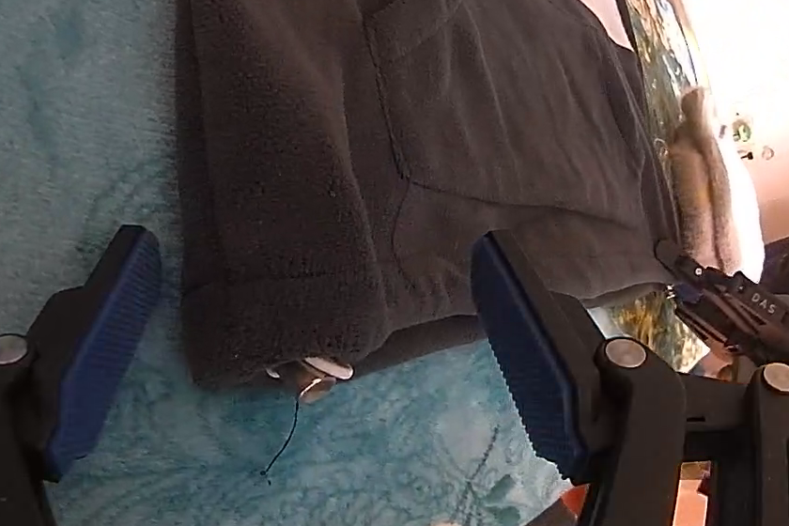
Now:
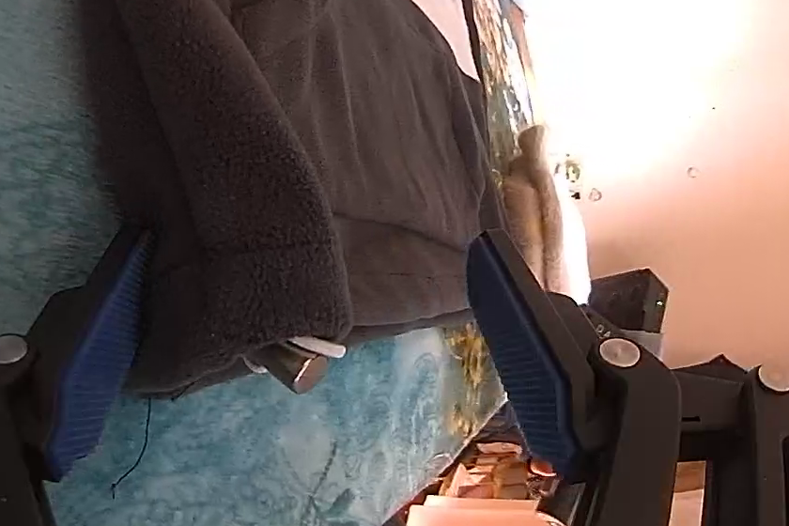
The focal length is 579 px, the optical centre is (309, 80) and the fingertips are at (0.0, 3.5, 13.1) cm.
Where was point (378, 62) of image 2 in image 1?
[521, 45]
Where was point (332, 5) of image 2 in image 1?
out of view
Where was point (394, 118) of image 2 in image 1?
[545, 99]
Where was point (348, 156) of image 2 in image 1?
[497, 142]
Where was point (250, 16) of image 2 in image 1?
[381, 20]
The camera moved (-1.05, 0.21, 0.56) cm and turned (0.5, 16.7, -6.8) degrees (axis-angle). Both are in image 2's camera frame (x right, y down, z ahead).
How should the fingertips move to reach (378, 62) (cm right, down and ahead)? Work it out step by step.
Match in image 1: (521, 45)
Lens distortion: too large to triangulate
Depth by eye ≈ 26.7 cm
Right of the camera = (x − centre x) × depth / focal length = (378 − 309) × 26.7 / 579 = 3.2 cm
Down from the camera = (y − centre y) × depth / focal length = (62 − 80) × 26.7 / 579 = -0.8 cm
From the fingertips = (right, down, depth) − fingertips = (3.2, -0.8, 26.7) − (0.0, 3.5, 13.1) = (3.2, -4.3, 13.6) cm
Between the fingers? no
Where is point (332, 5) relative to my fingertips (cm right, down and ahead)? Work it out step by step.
Match in image 1: out of view, so can't triangulate
Depth by eye ≈ 22.7 cm
Right of the camera = (x − centre x) × depth / focal length = (332 − 309) × 22.7 / 579 = 0.9 cm
Down from the camera = (y − centre y) × depth / focal length = (5 − 80) × 22.7 / 579 = -2.9 cm
From the fingertips = (right, down, depth) − fingertips = (0.9, -2.9, 22.7) − (0.0, 3.5, 13.1) = (0.9, -6.4, 9.6) cm
Between the fingers? no
